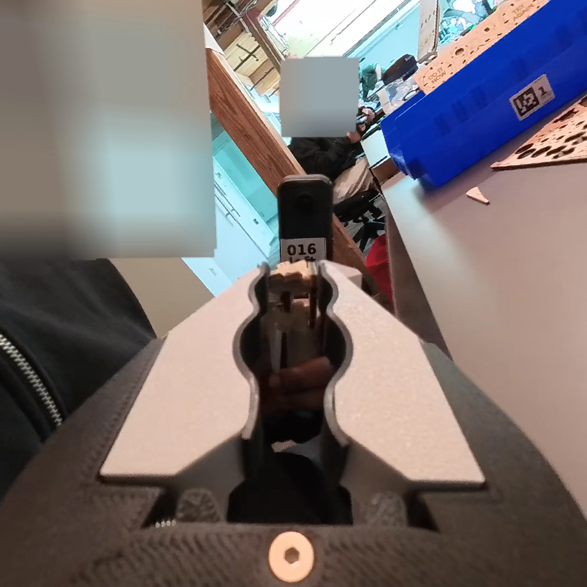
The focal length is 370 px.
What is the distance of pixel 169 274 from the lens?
429.5 cm

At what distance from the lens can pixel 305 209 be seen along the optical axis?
0.302 m

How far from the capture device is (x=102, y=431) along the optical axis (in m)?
0.070

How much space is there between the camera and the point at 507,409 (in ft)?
0.521

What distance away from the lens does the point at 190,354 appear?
8.9 centimetres

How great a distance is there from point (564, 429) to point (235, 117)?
1.967m

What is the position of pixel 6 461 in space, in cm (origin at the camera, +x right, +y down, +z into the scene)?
(-13.7, 8.0, 17.6)

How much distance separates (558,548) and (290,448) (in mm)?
233

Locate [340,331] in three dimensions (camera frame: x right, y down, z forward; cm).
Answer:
(1.3, 1.0, 9.9)

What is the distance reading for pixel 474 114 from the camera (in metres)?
0.437

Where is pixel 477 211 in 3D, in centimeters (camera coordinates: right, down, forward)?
(17.1, -7.6, 34.6)

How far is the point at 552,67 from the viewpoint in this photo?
0.410 metres

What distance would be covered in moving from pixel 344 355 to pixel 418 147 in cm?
43.1

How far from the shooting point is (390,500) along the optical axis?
59 mm

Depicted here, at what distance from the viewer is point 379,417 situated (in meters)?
0.073
